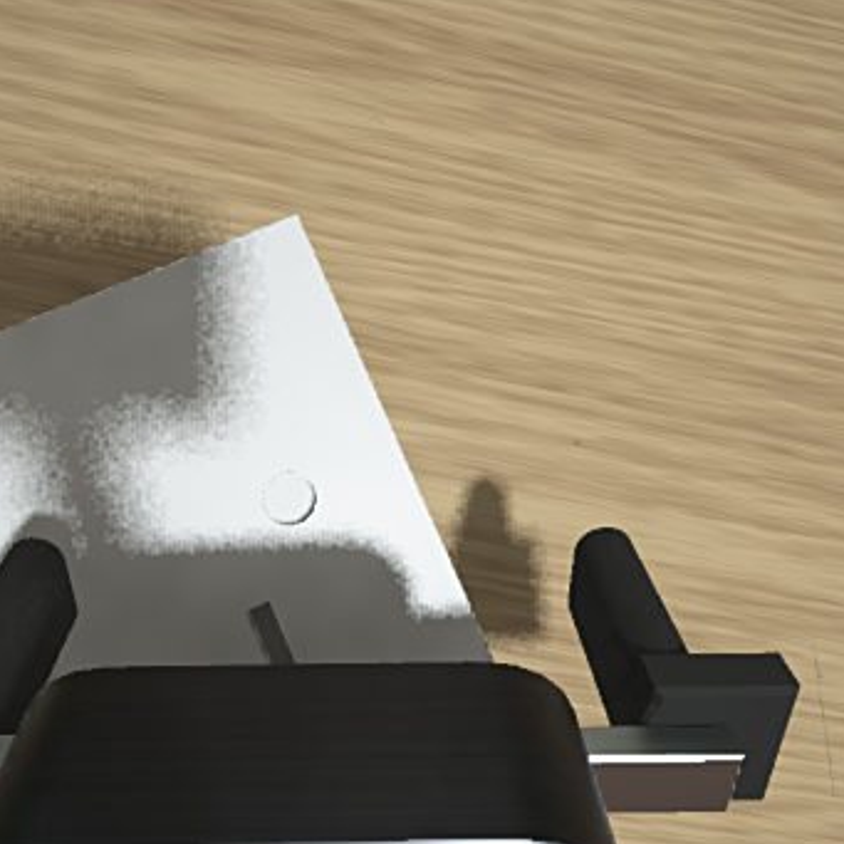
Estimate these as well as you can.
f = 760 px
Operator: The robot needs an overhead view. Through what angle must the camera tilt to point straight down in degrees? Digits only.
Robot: 11
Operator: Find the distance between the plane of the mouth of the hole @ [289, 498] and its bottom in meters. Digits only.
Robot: 0.005
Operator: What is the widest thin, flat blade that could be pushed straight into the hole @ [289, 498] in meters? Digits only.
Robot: 0.013
